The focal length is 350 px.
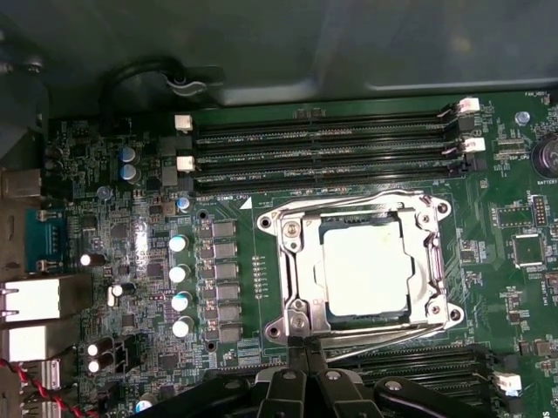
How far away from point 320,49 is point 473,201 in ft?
0.38

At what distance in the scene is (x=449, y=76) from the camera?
17.3cm

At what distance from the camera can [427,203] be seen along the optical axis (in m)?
0.18

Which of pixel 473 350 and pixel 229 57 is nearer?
pixel 229 57

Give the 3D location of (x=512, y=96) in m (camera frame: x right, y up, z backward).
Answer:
(0.131, 0.066, -0.191)

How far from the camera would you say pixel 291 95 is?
182 mm

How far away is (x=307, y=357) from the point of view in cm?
13.5

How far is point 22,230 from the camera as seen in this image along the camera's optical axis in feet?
0.52

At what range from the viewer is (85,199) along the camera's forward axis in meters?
0.18

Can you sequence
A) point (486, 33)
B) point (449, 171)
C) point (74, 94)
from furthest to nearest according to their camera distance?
point (449, 171)
point (74, 94)
point (486, 33)

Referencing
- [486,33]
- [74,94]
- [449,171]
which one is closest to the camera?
[486,33]

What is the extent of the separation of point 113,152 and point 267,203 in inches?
3.33

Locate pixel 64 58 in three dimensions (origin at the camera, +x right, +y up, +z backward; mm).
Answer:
(-83, 60, -132)

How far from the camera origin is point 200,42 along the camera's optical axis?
5.25 inches

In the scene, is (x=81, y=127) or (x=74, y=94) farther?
(x=81, y=127)

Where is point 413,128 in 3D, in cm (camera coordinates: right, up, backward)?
(7.2, 4.6, -18.4)

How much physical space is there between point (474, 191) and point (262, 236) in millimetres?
117

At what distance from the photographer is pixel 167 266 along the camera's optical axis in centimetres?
17.4

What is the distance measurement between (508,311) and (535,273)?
0.083 feet

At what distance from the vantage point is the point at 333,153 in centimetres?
18.2

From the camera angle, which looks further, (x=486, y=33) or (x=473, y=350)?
(x=473, y=350)

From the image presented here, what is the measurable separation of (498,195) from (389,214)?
0.06 m

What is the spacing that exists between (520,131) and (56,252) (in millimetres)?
253
